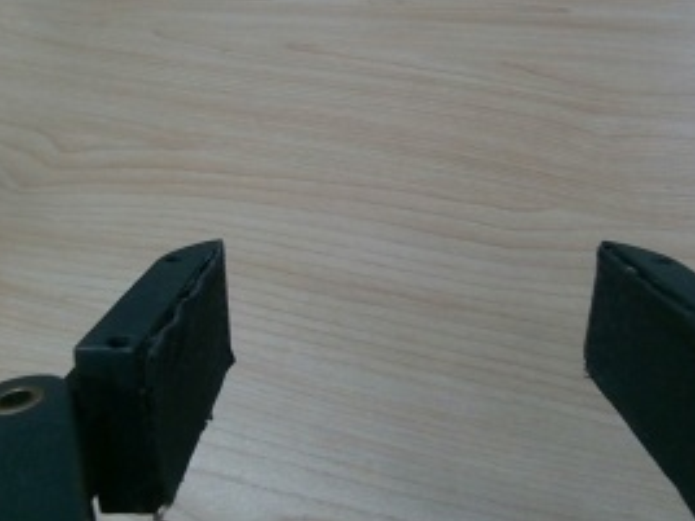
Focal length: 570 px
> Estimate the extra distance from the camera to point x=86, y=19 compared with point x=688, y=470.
Around 28.6 cm
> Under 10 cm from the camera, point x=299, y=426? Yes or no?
No
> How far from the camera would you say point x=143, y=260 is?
Around 21.4 cm
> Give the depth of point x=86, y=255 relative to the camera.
Around 22.0 cm
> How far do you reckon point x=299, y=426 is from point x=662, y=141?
Around 17.8 cm
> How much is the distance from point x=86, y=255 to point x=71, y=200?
Around 3.7 cm
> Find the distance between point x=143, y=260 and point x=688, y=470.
Around 18.8 cm
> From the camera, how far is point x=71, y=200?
Around 24.3 cm
